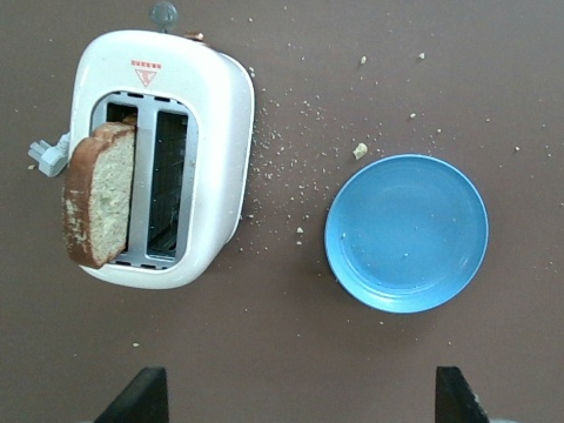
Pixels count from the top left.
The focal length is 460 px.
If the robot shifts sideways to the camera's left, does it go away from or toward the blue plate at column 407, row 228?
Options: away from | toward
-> away from
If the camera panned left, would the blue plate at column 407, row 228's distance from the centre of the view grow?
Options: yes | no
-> yes
